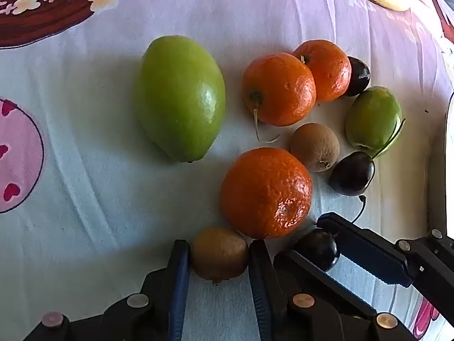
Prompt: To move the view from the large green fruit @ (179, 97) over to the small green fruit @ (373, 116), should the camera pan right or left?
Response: right

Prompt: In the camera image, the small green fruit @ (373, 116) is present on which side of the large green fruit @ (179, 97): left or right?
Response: right

